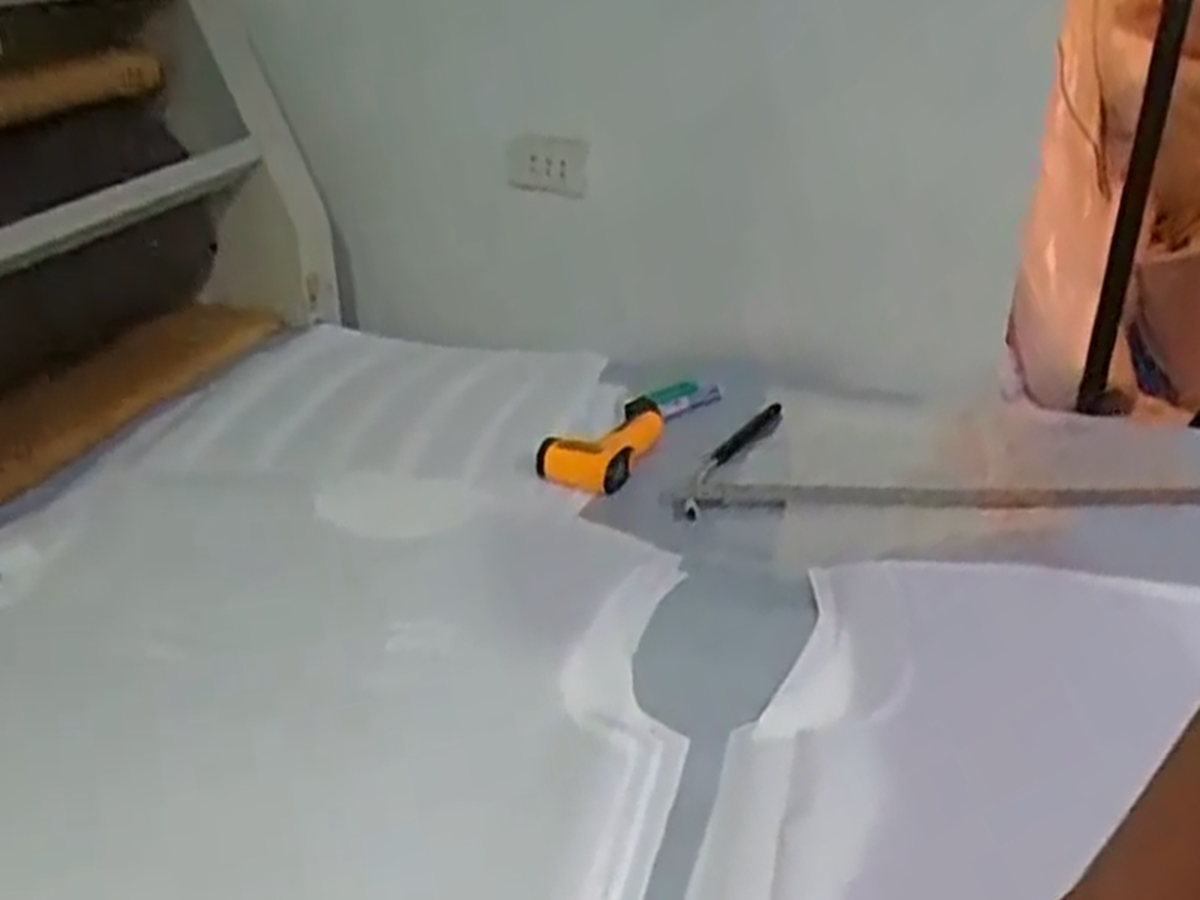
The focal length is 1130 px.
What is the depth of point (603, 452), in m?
1.11
